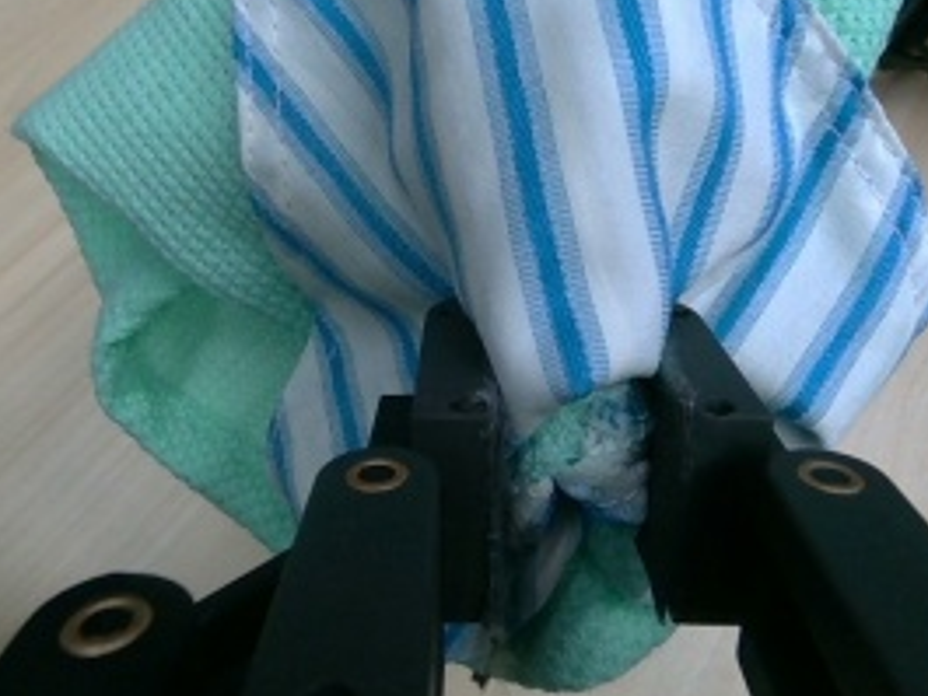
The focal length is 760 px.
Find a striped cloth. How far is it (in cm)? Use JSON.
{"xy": [569, 141], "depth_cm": 8.5}
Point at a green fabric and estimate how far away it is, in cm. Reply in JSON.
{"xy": [127, 131], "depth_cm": 10.6}
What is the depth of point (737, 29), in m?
0.095
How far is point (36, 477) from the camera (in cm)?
23.5
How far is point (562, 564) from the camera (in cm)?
9.6
